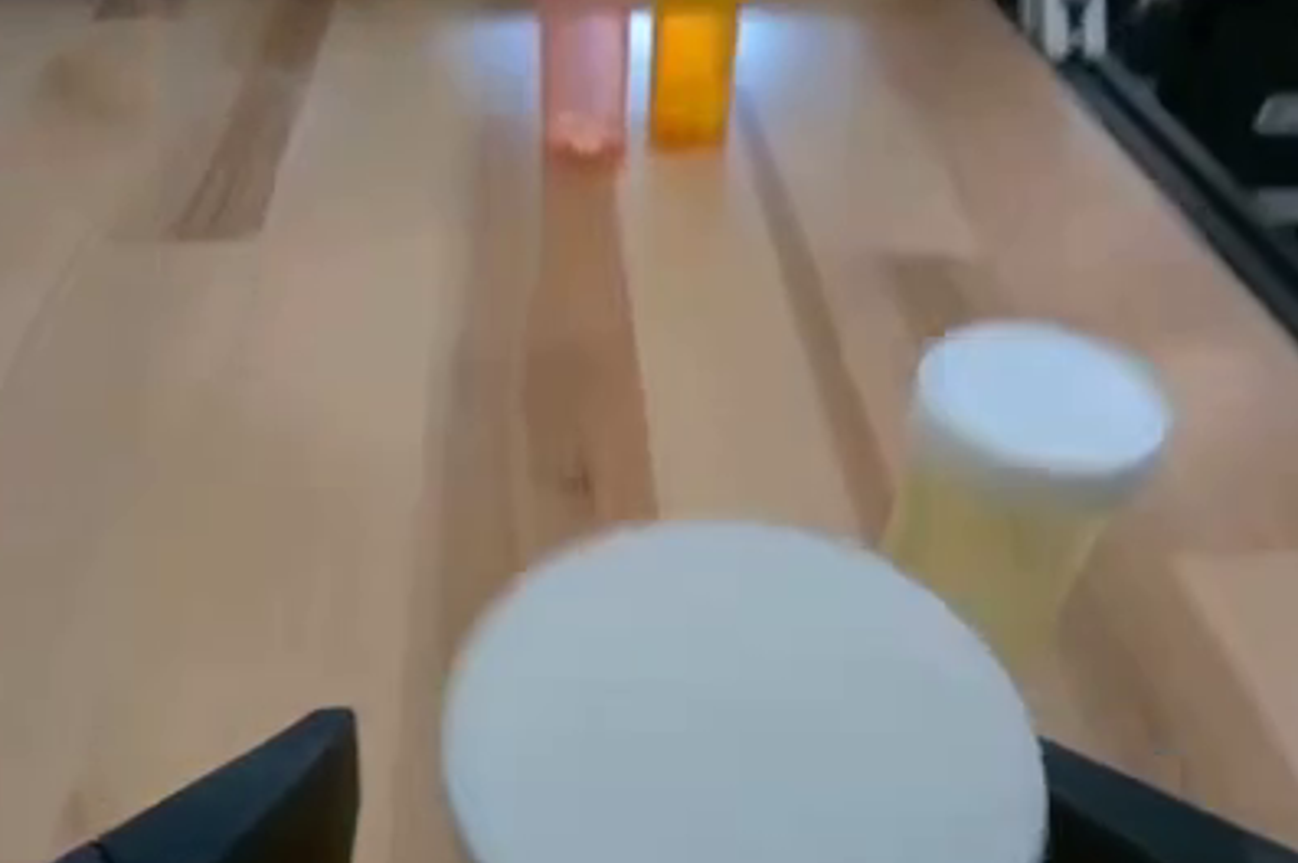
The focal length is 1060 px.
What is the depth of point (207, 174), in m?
0.282
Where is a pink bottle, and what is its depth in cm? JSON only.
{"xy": [586, 129], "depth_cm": 28.3}
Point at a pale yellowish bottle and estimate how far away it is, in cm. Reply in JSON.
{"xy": [1038, 406], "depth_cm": 11.2}
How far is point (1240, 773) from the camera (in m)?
0.147
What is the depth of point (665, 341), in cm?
22.3
